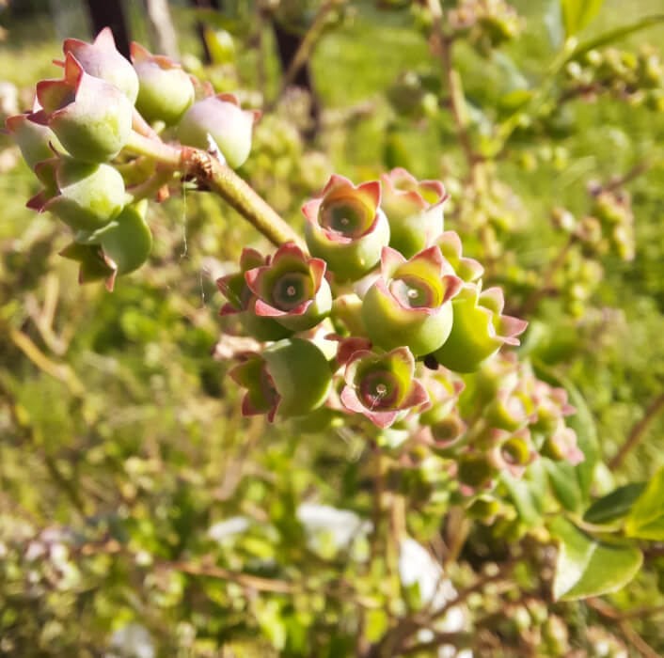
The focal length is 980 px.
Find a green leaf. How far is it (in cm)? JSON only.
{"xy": [577, 426], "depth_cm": 20.3}
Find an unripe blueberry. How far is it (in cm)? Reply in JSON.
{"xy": [85, 114], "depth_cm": 12.3}
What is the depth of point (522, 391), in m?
0.163
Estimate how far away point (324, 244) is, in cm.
13.9
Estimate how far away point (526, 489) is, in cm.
18.3
